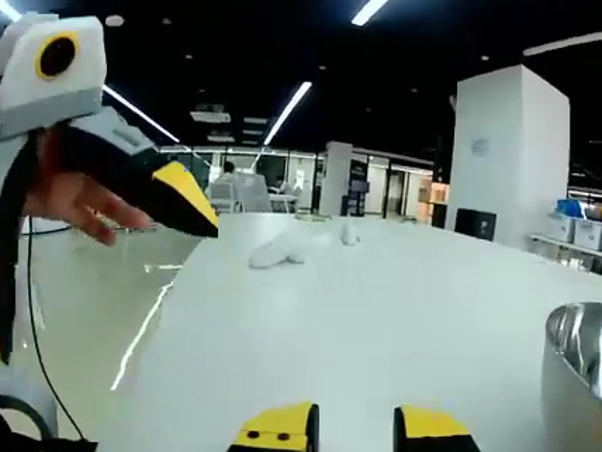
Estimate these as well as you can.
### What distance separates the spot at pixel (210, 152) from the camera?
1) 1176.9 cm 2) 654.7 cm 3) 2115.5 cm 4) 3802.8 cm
2

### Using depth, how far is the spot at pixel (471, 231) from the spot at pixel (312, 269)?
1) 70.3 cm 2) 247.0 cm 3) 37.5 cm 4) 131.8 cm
2

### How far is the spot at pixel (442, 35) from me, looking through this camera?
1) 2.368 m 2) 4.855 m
1

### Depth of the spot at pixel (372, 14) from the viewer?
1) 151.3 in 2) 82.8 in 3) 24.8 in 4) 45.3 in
2

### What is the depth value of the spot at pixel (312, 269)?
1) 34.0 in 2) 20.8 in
2

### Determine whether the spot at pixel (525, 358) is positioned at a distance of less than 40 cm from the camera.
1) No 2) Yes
2

